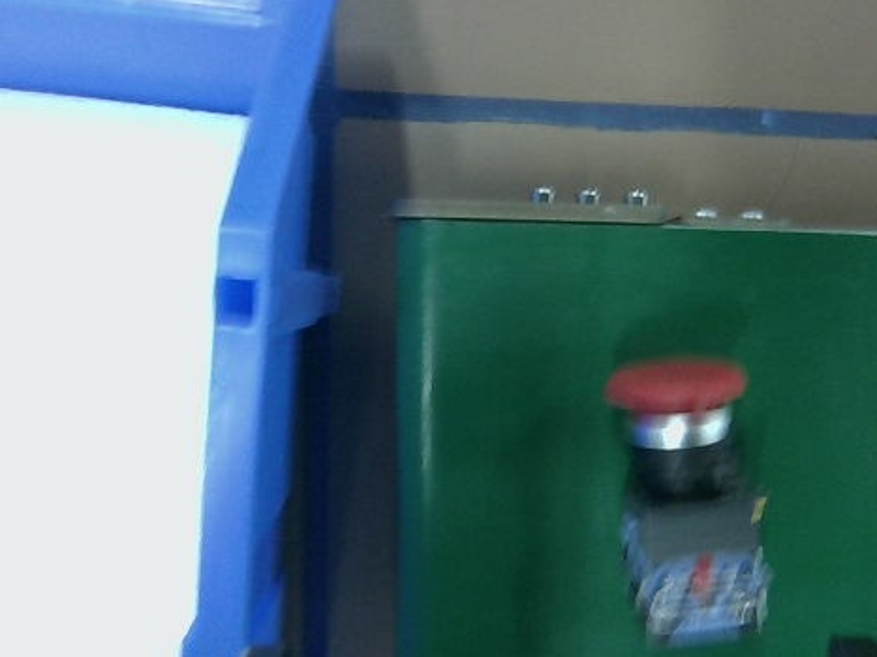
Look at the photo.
**Question:** What is the depth value of the red-capped button?
**Answer:** ~25.3 cm

**Question:** How long is the red-capped button, as best you can tell?
**Answer:** ~4.1 cm

